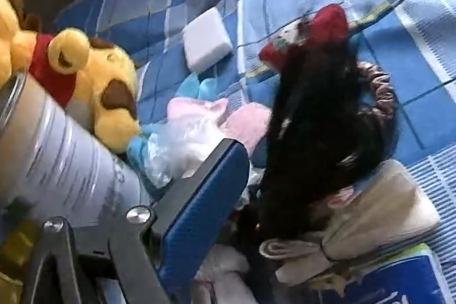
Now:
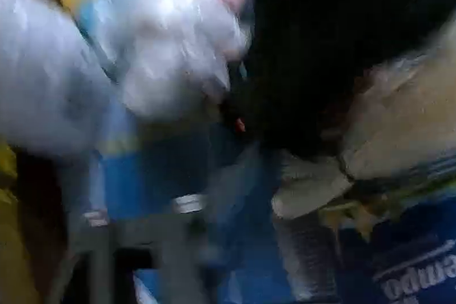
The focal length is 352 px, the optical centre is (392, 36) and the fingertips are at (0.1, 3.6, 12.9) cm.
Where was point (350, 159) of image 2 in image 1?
[328, 243]
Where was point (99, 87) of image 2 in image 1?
[127, 202]
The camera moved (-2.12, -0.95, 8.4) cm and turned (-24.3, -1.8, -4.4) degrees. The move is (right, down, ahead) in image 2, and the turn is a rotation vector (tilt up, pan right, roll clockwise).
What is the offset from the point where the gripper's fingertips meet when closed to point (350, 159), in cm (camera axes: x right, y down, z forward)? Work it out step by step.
Match in image 1: (328, 243)
Lens distortion: too large to triangulate
Depth ≈ 10.8 cm
Right of the camera ≈ -1.4 cm
Down from the camera ≈ 3.9 cm
From the fingertips = (right, down, depth) - fingertips = (-1.4, 3.9, 10.8) - (0.1, 3.6, 12.9) = (-1.5, 0.3, -2.1) cm
Between the fingers? yes
